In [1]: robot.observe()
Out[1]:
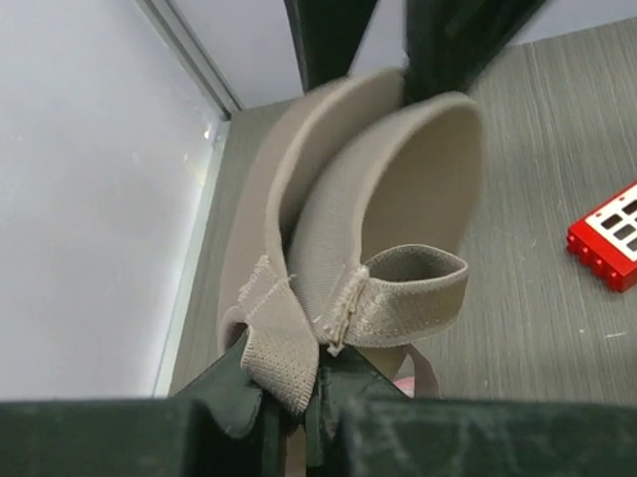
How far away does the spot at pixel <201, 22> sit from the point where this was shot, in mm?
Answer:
731
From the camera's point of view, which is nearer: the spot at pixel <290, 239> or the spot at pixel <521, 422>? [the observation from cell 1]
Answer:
spot at pixel <521, 422>
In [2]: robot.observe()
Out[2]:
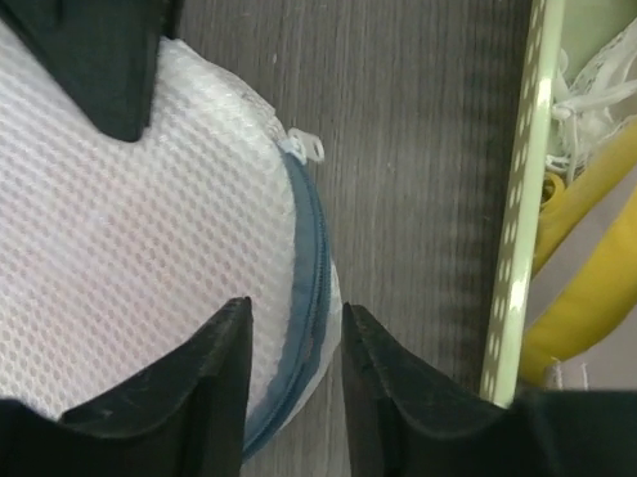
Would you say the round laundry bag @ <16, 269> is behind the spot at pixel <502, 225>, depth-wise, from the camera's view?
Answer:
No
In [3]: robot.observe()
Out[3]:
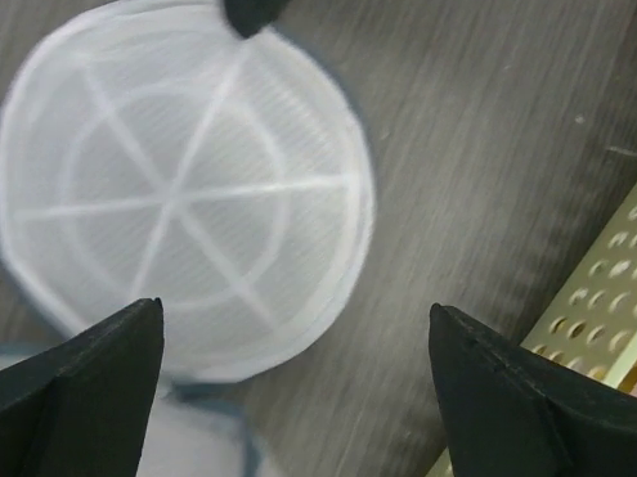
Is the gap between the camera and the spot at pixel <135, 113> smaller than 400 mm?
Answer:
Yes
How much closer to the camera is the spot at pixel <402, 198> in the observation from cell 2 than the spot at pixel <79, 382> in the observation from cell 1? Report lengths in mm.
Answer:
270
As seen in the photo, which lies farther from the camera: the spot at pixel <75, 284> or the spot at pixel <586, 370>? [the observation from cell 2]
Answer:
spot at pixel <586, 370>
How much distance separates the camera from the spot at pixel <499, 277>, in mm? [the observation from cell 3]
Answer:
258
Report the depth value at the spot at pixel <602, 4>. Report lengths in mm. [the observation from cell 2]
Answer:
241
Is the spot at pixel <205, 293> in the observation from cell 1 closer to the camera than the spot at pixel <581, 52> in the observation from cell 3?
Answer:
No
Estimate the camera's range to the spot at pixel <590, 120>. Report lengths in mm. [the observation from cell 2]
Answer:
228
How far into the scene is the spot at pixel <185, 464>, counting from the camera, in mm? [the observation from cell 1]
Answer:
34
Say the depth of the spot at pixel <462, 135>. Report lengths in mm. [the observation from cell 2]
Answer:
253
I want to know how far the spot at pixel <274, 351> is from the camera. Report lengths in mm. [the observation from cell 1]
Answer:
94
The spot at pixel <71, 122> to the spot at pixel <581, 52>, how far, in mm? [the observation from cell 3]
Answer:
234
